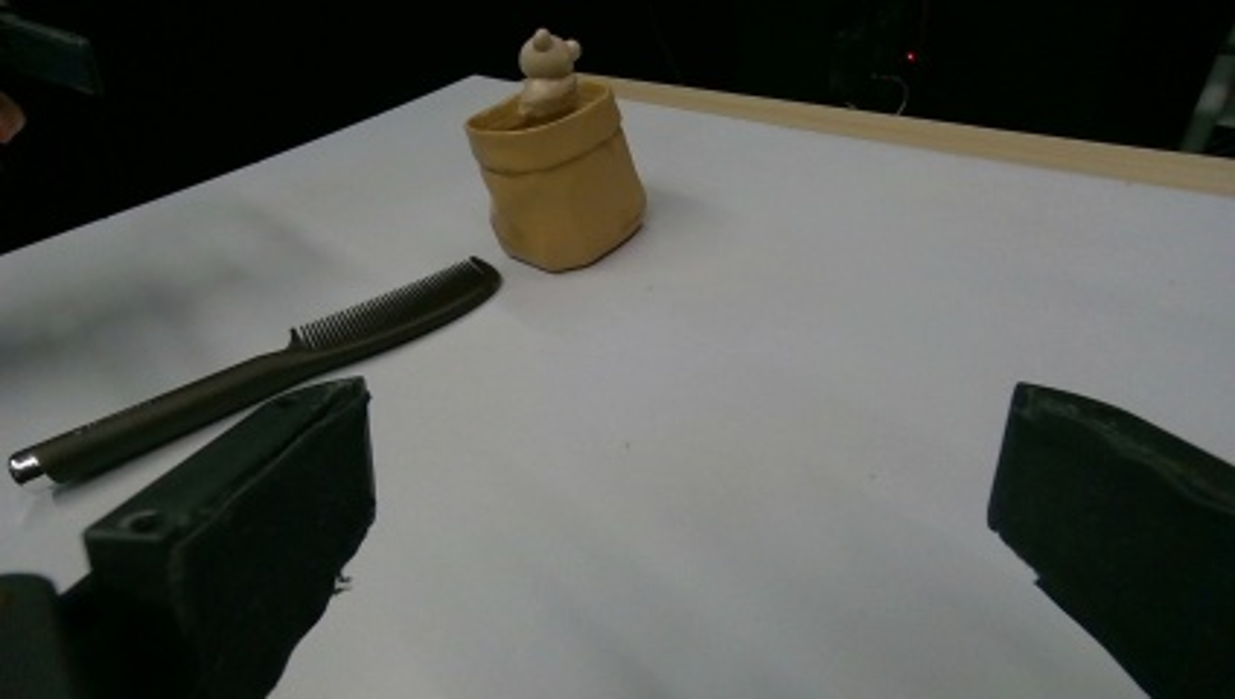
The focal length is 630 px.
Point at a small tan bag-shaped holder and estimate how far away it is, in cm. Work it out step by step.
Location: (560, 176)
Edges: (539, 118), (586, 263)
Size in the image = √((586 - 539)² + (263 - 118)²) = 152 px
True size ≈ 7.5 cm
Depth = focal length · true size / size in the image = 630 · 7.5 / 152 = 31.1 cm
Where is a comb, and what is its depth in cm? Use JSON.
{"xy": [409, 313], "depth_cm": 31.6}
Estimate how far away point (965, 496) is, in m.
0.19
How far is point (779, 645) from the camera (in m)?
0.17
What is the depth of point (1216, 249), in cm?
26.2
